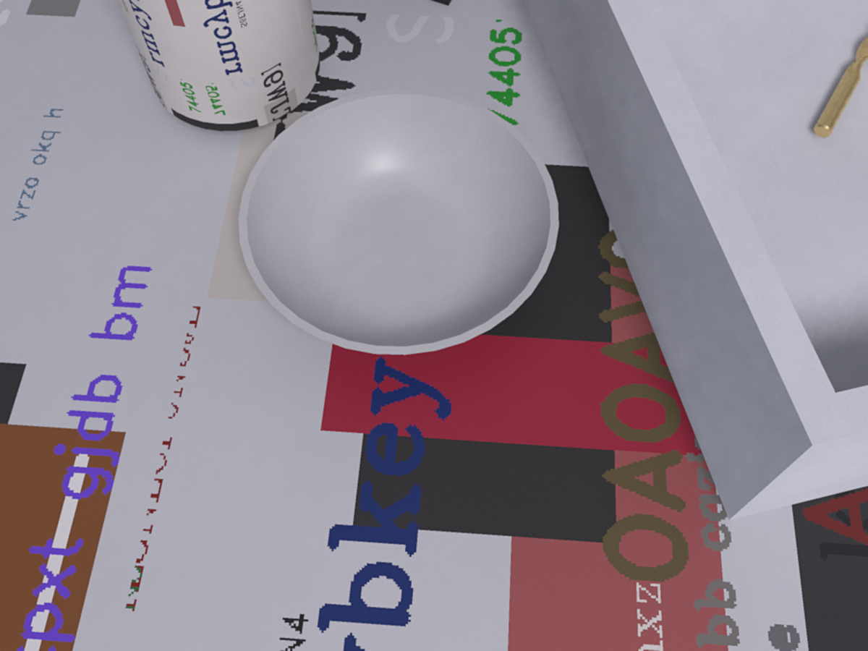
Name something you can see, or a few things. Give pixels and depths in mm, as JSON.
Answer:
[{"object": "bowl", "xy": [398, 221], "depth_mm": 351}]

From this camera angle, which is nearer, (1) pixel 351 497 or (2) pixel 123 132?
(1) pixel 351 497

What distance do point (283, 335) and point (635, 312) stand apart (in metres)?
0.134

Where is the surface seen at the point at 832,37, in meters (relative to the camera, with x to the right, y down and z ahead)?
(0.179, -0.129, 0.397)

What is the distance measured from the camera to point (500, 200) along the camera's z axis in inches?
13.61

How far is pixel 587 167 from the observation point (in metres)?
0.368

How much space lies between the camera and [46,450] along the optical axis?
31.2 centimetres

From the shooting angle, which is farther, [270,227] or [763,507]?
[270,227]

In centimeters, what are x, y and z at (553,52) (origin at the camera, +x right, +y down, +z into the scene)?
(5.2, -11.8, 38.1)

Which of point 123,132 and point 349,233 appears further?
point 123,132

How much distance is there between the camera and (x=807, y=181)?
360mm

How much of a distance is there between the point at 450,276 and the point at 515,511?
9.3 cm

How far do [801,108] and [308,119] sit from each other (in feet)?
0.686

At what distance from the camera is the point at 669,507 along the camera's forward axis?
0.302 m

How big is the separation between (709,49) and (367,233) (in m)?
0.178

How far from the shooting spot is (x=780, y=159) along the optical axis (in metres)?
0.366

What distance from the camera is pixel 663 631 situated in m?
0.283

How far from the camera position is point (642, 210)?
12.51 inches
